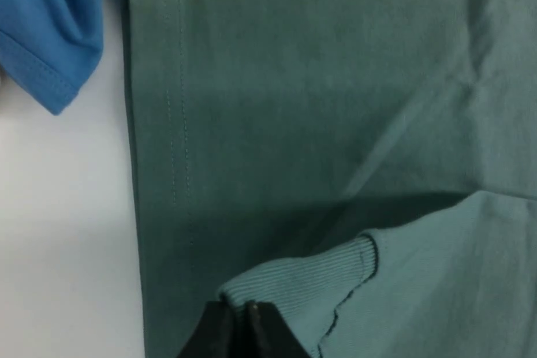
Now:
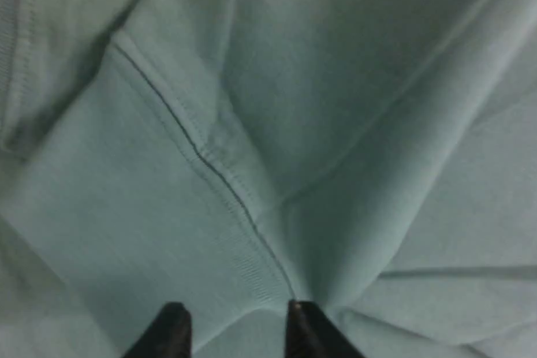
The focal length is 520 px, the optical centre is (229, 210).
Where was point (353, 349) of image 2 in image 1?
on the gripper
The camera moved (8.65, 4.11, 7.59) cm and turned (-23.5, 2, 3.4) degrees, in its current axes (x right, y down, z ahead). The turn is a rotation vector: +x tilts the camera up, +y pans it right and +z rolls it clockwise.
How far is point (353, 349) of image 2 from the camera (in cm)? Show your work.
Match in image 1: it moves with the camera, so can't triangulate
Depth by eye ≈ 9.3 cm
